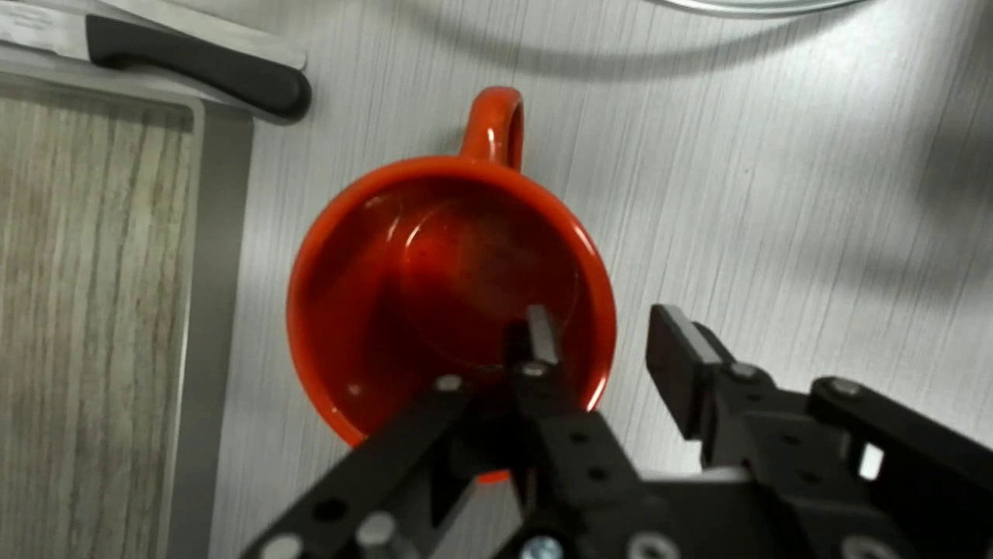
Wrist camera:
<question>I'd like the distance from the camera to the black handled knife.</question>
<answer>22.9 centimetres</answer>
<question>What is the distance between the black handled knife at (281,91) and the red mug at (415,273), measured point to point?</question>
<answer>9.4 centimetres</answer>
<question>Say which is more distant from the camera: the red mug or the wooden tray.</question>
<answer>The wooden tray</answer>
